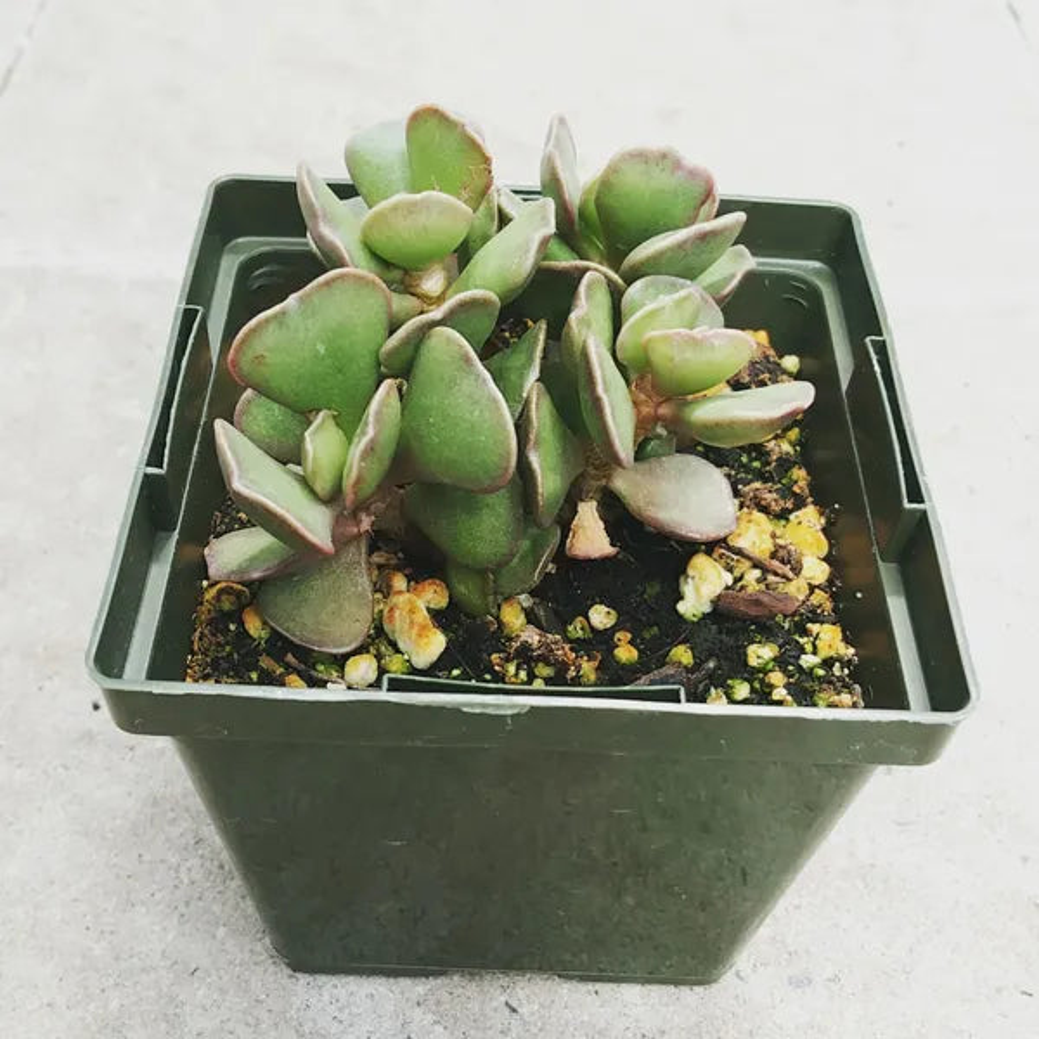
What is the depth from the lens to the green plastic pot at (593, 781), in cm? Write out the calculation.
Edges: (88, 654), (971, 660)
Actual size parallel to the image plane ≈ 12.5 cm
Size in the image = √((971 − 88)² + (660 − 654)²) = 883 px
Focal length ≈ 1400 px
Distance from the camera = focal length × actual size / size in the image = 1400 × 12.5 / 883 = 19.8 cm
